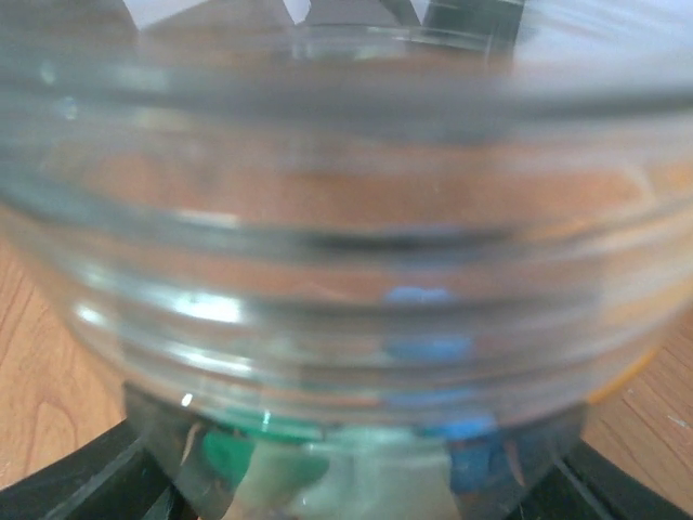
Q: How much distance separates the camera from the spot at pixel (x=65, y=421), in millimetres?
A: It's roughly 143 millimetres from the lens.
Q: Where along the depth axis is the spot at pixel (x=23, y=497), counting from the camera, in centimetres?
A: Roughly 5.1 centimetres from the viewpoint.
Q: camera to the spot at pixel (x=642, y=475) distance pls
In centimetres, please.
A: That's 14.0 centimetres.
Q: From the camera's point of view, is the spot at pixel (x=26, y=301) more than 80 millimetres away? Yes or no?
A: yes
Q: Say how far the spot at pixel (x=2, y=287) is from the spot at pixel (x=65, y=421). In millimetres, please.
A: Approximately 86 millimetres.
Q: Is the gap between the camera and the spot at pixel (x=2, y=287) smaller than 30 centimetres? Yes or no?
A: yes
